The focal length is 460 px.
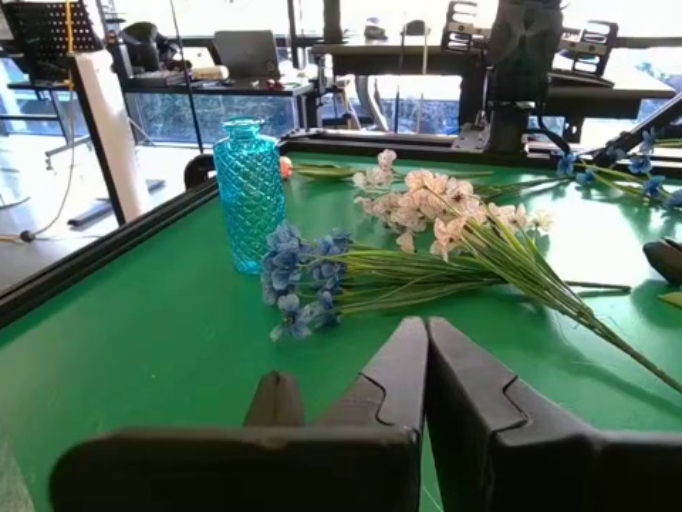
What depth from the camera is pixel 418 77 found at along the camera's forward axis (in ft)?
3.41

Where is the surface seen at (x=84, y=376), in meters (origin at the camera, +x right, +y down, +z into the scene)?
(-0.174, 0.082, 0.328)

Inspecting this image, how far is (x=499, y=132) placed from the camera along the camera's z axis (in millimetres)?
677

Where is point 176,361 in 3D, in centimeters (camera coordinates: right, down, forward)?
(-11.5, 7.5, 33.5)

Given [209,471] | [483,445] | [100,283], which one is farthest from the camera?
[100,283]

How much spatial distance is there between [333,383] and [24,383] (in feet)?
0.69

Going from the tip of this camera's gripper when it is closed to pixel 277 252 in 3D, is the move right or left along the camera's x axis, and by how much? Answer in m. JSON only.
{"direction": "left", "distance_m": 0.062}

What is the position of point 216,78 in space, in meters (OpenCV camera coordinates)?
(-0.586, -0.843, 2.250)

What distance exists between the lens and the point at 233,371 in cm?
32.1

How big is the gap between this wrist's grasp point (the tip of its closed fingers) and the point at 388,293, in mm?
252

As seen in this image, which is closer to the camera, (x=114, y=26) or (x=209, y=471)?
(x=209, y=471)

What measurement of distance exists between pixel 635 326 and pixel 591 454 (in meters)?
0.36

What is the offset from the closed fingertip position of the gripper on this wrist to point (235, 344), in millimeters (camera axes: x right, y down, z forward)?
(-97, 45, 239)

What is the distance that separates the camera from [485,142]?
734 millimetres

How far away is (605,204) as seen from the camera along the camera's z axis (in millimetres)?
532

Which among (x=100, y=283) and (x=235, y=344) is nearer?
(x=235, y=344)

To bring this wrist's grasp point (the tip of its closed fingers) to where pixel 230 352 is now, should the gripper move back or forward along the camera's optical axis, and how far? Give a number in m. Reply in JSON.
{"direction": "forward", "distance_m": 0.232}

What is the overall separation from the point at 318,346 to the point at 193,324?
0.348 feet

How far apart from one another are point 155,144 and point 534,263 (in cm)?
392.1

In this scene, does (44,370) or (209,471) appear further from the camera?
(44,370)

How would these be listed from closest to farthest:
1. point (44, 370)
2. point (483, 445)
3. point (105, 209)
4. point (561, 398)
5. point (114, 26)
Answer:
point (483, 445)
point (561, 398)
point (44, 370)
point (114, 26)
point (105, 209)

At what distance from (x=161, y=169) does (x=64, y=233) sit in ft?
3.18

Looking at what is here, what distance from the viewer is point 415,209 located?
453mm

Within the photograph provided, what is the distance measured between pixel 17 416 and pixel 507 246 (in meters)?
0.36

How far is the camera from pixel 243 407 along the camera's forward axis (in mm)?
291

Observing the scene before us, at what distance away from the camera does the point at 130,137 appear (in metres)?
2.20

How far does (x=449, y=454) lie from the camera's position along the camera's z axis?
0.08 meters
